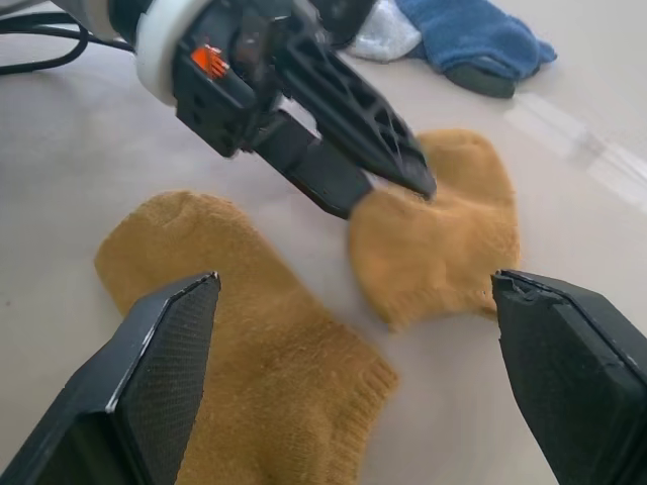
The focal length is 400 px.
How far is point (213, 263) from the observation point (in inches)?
7.23

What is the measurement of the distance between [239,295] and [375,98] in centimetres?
9.9

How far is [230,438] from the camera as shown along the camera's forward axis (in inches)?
5.51

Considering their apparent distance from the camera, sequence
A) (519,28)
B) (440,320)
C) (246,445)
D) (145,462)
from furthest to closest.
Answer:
(519,28)
(440,320)
(246,445)
(145,462)

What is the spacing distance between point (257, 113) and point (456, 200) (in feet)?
0.410

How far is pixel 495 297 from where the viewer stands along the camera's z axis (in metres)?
0.101

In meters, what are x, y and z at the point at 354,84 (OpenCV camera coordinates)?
(0.013, -0.057, 0.145)

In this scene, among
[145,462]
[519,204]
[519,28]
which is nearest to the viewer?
[145,462]

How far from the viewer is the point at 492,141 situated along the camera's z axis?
286 mm

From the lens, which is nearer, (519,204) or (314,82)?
(314,82)

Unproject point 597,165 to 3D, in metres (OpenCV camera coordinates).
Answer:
(0.200, -0.055, 0.283)

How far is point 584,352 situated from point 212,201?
0.564 feet

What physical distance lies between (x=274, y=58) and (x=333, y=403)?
5.05 inches

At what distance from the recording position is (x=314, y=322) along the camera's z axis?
6.71 inches

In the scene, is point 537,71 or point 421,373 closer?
point 421,373

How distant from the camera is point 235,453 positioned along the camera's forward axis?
0.137 metres

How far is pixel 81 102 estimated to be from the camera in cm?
26.6

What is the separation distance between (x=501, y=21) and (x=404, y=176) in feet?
0.914

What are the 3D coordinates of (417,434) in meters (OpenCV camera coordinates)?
(0.038, 0.075, 0.153)

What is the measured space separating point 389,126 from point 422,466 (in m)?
0.126

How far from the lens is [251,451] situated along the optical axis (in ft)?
0.450

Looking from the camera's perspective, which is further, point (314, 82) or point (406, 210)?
point (406, 210)

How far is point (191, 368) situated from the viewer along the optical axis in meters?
0.082
